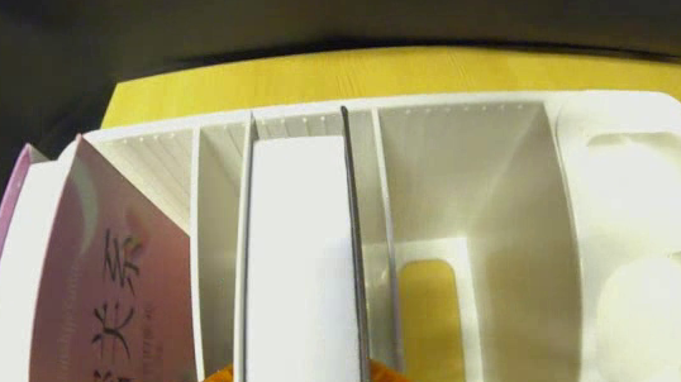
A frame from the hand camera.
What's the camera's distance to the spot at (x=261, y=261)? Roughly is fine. 12 cm
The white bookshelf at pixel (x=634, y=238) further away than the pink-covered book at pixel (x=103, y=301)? Yep
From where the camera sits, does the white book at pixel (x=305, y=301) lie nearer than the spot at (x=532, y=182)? Yep
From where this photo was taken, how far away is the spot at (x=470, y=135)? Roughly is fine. 20 cm
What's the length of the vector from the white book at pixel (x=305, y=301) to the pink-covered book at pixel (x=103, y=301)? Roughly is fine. 7 cm
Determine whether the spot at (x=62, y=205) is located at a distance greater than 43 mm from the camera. Yep
